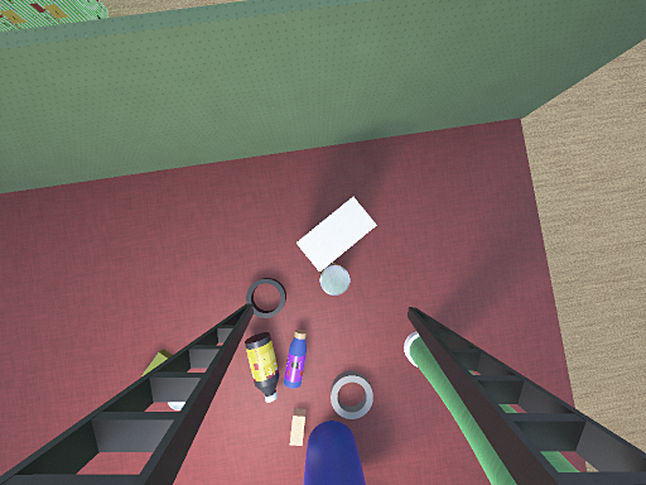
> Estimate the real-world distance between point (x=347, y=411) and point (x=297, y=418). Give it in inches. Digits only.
5.1
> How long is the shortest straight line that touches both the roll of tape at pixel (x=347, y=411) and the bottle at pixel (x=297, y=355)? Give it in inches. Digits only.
3.1
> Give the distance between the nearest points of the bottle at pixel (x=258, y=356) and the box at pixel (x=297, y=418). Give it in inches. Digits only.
2.4
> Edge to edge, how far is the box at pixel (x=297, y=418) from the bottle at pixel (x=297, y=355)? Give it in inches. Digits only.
2.9
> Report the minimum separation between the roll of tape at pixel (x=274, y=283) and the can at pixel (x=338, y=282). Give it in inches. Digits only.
3.9
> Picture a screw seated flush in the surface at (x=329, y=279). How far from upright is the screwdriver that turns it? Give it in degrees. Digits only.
1
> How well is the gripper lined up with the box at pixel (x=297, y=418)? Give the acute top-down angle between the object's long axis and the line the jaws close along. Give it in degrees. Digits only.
86
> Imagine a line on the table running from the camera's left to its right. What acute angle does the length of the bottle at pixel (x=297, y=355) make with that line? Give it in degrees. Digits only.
81
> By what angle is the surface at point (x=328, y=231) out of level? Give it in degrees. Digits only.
0
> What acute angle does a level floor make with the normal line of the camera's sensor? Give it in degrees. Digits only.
88
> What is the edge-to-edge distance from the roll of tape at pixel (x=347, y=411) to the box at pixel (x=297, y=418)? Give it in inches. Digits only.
2.8
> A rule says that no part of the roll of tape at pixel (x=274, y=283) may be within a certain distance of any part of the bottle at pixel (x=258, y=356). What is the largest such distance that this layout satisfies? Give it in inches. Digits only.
1.6
